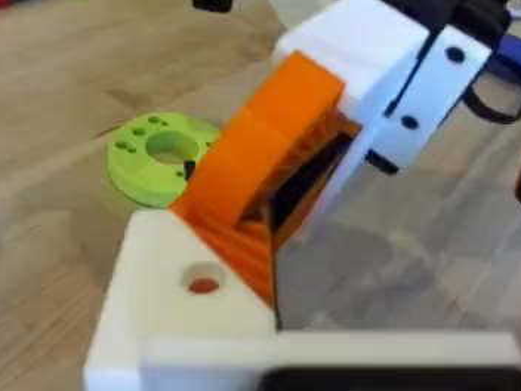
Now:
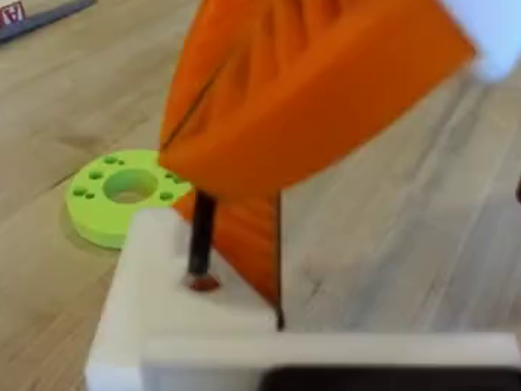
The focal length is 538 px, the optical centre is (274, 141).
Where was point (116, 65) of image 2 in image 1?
[170, 31]
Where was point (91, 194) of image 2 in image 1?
[132, 149]
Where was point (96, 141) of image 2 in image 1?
[143, 100]
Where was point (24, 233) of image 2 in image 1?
[63, 175]
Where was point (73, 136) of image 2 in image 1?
[121, 92]
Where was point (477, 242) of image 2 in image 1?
[504, 267]
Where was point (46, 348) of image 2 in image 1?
[72, 288]
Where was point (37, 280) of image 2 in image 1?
[71, 222]
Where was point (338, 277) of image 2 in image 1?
[362, 275]
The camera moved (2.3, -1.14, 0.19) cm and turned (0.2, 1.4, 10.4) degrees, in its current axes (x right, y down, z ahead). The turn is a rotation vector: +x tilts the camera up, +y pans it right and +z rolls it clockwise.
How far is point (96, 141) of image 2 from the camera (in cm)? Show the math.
Match in image 1: (143, 100)
Lens distortion: small
With the camera's turn undone = (143, 100) rotated by (-0.2, -1.4, -10.4) degrees = (124, 127)
Parallax in x = 124 − 96 = 28 px
Pixels from centre = 124 − 274 = -150 px
Depth = (focal length × move right − pixels from centre × move ahead) ÷ parallax = (538 × 2.3 − (-150) × 0.19) ÷ 28 = (1237.4 − (-28.5)) ÷ 28 = 1265.9 ÷ 28 = 45.2 cm
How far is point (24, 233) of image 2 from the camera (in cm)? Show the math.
Match in image 1: (63, 175)
Lens distortion: small
With the camera's turn undone = (63, 175) rotated by (-0.2, -1.4, -10.4) degrees = (58, 216)
Parallax in x = 58 − 24 = 34 px
Pixels from centre = 58 − 274 = -216 px
Depth = (focal length × move right − pixels from centre × move ahead) ÷ parallax = (538 × 2.3 − (-216) × 0.19) ÷ 34 = (1237.4 − (-41.04)) ÷ 34 = 1278.44 ÷ 34 = 37.6 cm
